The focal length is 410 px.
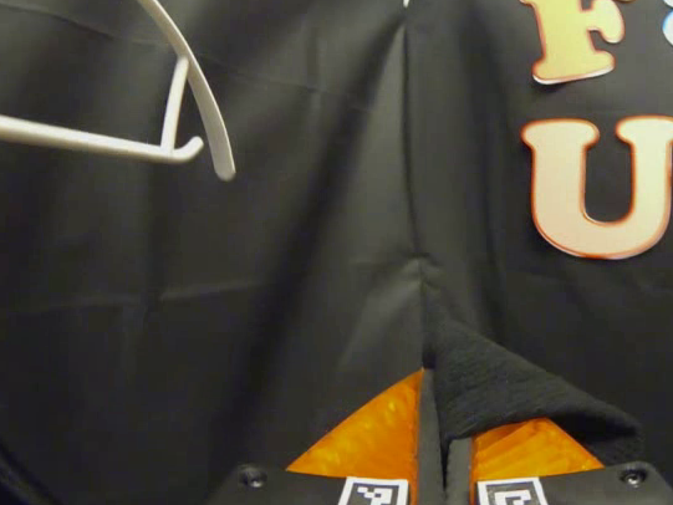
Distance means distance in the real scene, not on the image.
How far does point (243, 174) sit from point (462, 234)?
19.10 inches

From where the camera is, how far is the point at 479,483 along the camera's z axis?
0.247 feet

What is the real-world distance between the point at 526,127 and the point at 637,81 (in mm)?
259

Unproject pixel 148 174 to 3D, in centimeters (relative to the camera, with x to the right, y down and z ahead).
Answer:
(-27.2, -10.8, 51.1)

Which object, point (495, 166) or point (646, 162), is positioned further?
point (495, 166)

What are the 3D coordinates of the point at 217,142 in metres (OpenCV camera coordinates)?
(-0.091, -0.085, 0.273)

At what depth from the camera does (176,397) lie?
55.8cm

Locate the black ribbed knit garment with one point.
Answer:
[498, 389]

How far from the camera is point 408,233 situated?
2.953 feet

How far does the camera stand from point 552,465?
7.8 cm

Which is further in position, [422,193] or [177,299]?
[422,193]

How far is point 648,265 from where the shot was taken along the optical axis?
1.788 feet

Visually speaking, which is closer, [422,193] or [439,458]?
[439,458]

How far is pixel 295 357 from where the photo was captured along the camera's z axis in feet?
2.331

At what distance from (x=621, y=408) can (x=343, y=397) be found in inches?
22.00

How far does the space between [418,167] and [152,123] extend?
60.5 centimetres

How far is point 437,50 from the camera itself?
849 millimetres

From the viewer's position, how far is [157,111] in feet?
1.612
